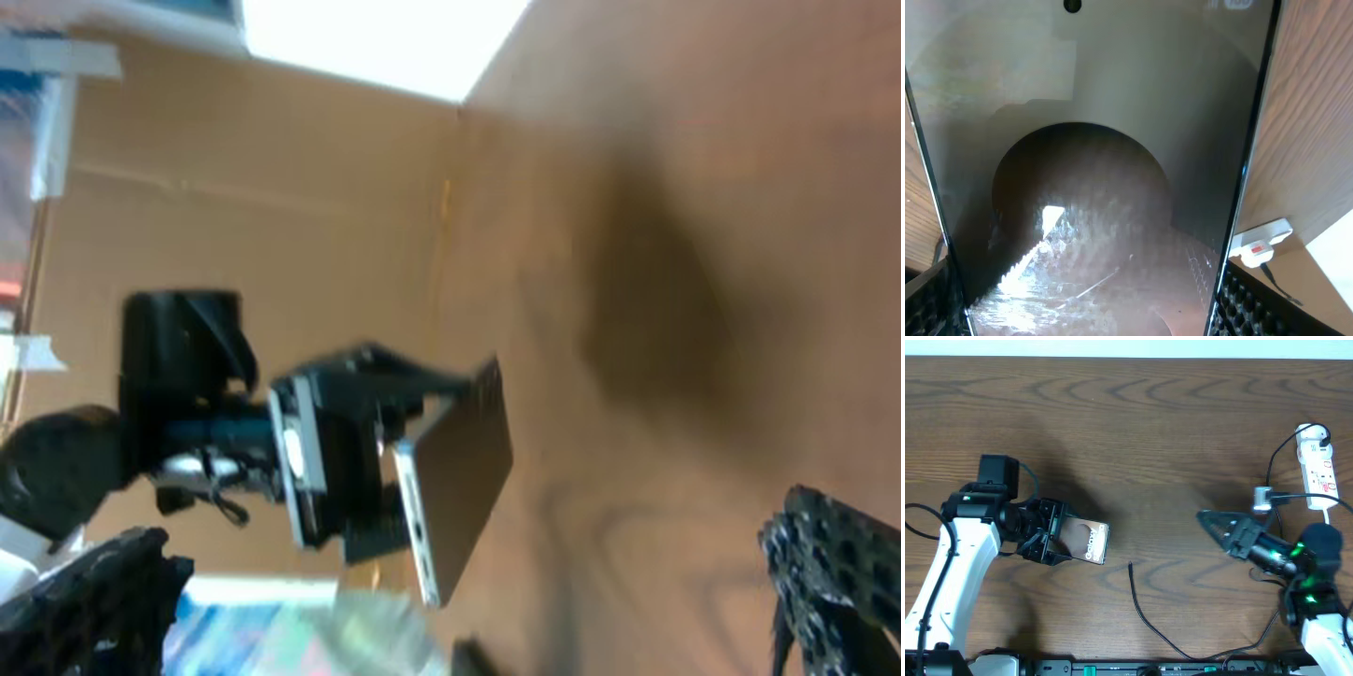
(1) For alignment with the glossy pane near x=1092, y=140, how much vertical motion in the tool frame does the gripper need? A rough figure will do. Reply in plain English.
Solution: 2 inches up in the wrist view.
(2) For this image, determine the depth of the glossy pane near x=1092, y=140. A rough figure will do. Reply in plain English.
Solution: 3 inches, roughly.
